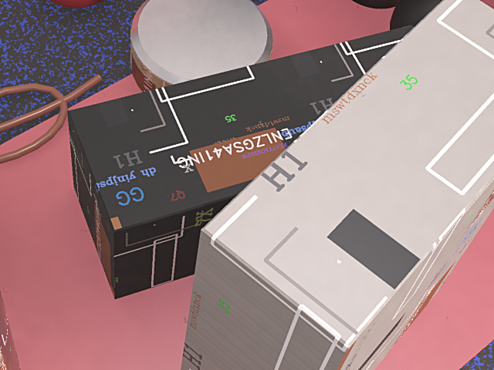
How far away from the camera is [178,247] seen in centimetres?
46.1

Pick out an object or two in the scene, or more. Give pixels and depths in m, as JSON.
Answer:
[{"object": "can", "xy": [195, 40], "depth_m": 0.539}]

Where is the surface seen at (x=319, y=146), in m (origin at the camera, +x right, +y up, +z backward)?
(0.025, 0.013, -0.312)

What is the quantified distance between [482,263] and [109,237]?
217 millimetres

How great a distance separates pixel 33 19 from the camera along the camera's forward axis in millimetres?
582

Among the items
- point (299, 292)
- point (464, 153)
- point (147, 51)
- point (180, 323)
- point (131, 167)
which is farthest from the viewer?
point (147, 51)

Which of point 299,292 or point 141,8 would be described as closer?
point 299,292

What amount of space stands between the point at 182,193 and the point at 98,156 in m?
0.045

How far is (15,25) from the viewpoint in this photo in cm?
57.8

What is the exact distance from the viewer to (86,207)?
1.595 feet

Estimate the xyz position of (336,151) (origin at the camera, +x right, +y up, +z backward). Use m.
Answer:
(0.030, 0.011, -0.312)

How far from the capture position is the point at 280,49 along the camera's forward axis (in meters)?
0.589

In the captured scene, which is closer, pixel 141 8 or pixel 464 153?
pixel 464 153

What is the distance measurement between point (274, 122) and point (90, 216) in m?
0.108

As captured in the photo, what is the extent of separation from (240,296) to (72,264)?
209 millimetres

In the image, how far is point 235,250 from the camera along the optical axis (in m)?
0.287

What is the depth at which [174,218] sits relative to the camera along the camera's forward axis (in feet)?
1.421

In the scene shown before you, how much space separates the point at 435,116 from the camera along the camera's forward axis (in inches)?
12.80
